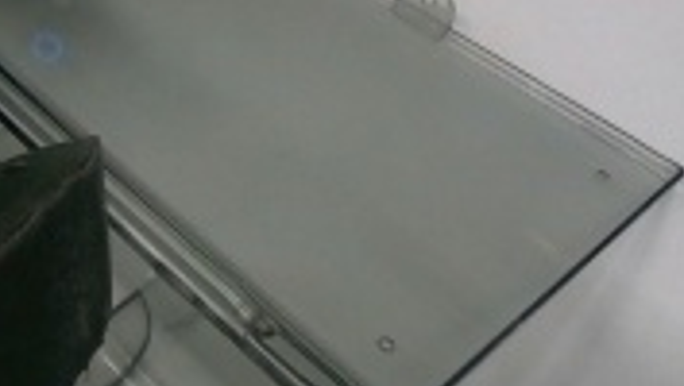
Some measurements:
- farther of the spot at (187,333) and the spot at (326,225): the spot at (326,225)
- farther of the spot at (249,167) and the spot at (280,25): the spot at (280,25)
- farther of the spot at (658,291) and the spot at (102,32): the spot at (102,32)
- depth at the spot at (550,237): 211 mm
